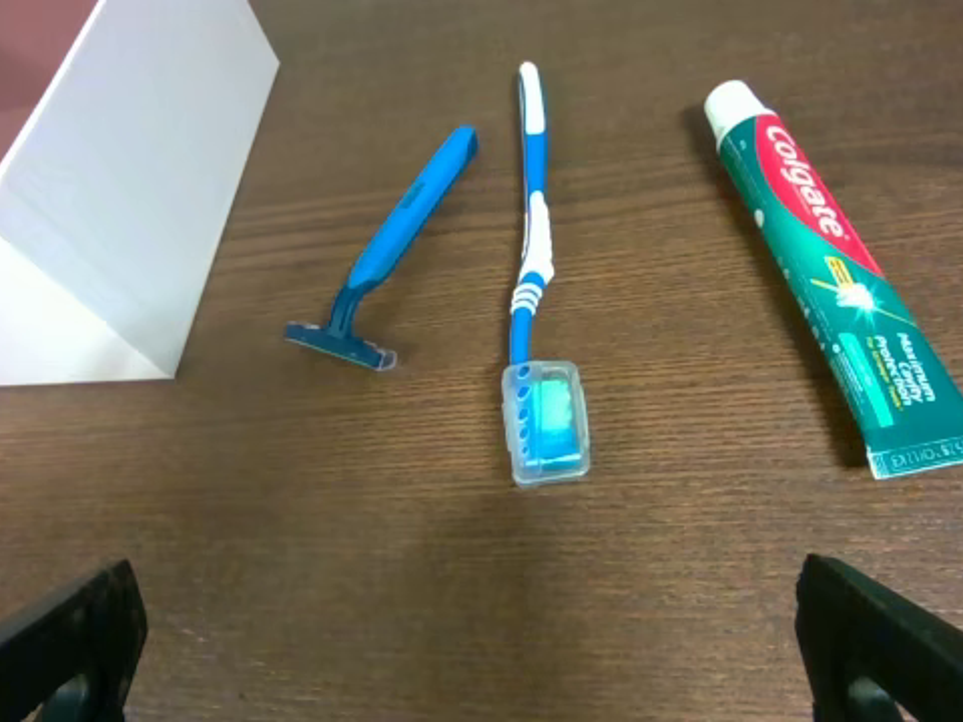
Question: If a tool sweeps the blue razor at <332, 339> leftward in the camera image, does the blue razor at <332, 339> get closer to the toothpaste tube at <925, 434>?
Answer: no

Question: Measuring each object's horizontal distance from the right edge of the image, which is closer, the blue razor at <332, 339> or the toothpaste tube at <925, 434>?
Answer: the toothpaste tube

